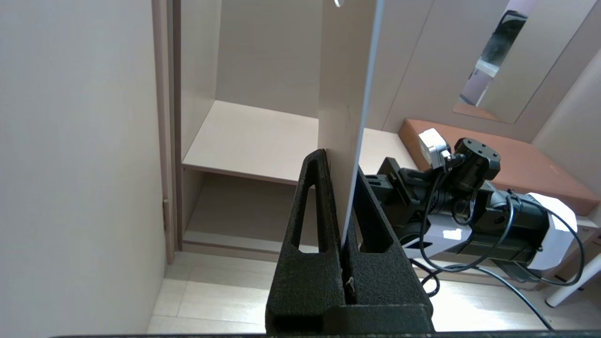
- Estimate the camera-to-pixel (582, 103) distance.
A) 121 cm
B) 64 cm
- A
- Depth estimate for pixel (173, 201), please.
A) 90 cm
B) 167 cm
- A
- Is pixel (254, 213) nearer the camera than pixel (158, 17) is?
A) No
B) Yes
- A
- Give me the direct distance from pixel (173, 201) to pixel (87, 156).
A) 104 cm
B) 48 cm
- B
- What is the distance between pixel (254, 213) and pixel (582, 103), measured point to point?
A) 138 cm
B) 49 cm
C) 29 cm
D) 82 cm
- A
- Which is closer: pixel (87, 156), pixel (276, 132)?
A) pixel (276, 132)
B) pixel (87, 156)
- B
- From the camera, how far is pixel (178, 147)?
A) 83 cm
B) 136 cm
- A
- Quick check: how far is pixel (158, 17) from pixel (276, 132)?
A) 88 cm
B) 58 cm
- B
